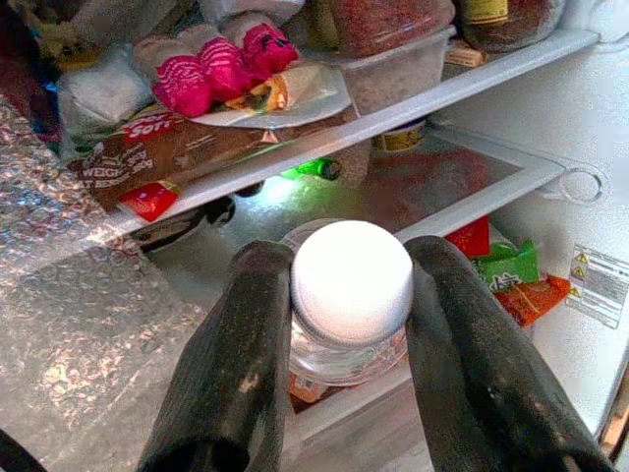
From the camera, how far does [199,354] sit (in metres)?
0.06

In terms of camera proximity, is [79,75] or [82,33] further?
[82,33]

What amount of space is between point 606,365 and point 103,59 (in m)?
0.73

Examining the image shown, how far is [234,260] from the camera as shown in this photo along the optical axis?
0.297ft

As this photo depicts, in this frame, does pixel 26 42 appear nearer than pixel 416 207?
Yes

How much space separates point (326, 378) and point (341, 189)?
480 mm

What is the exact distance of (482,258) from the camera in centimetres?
53.3

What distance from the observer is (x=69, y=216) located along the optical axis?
9.88 inches

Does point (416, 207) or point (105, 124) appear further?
point (416, 207)

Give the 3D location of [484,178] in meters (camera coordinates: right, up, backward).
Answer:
(0.213, 0.072, -0.515)

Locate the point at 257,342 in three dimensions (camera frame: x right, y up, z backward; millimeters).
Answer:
(-9, -17, -62)

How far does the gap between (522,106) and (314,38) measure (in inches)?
11.08

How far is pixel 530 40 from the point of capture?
0.40m

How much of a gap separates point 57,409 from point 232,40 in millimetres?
296

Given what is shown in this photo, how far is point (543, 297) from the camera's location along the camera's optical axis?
56.8 cm

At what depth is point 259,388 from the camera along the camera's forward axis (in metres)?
0.06

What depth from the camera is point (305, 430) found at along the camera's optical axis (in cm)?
51.0

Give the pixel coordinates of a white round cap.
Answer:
(351, 285)
